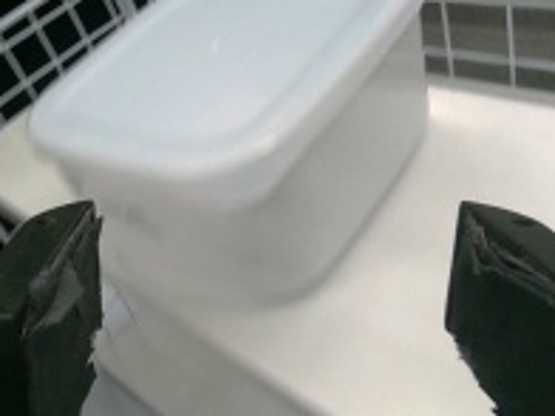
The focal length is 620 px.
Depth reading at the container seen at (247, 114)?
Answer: 18.1 centimeters
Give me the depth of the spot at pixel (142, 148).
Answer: 18.2 centimeters
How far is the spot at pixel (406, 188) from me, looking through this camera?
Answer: 23.3 centimeters
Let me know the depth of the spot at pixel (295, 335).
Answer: 19.6 centimeters
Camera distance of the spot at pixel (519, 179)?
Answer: 22.0 centimeters
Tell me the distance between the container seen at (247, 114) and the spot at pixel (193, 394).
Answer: 28.2 centimeters
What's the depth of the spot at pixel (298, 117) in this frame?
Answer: 17.4 centimeters
